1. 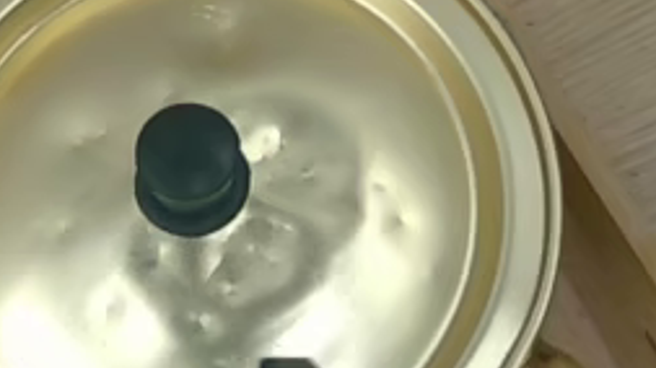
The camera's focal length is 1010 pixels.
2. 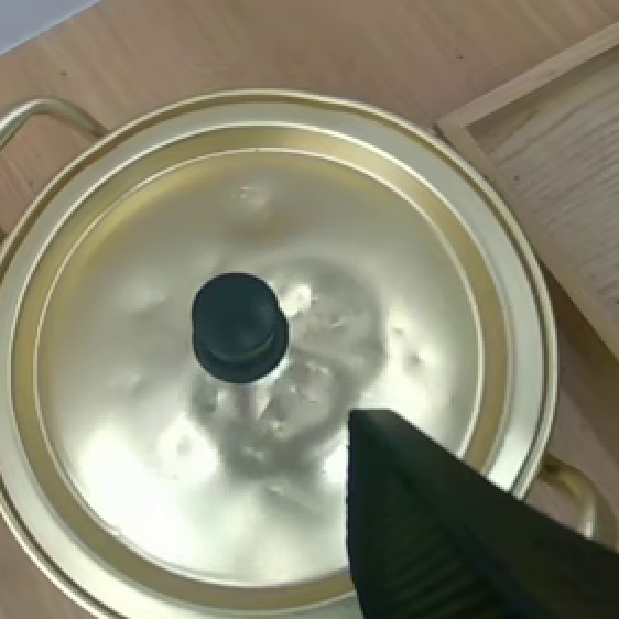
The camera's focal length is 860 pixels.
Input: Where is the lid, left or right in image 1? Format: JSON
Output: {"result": "left"}
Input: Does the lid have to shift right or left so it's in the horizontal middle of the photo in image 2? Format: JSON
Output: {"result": "right"}
